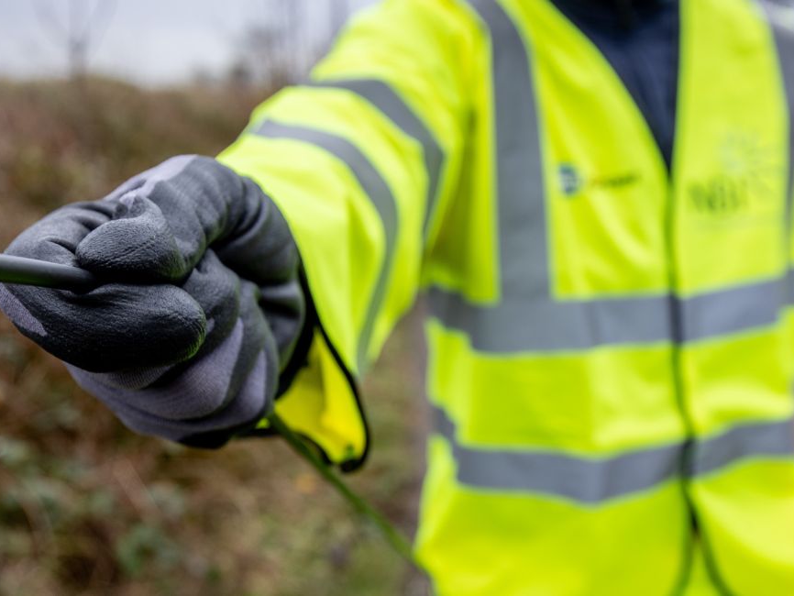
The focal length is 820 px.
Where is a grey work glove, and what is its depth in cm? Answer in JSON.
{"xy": [170, 300], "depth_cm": 30.0}
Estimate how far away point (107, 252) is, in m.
0.292
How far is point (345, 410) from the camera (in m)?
0.409
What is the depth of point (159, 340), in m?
0.298
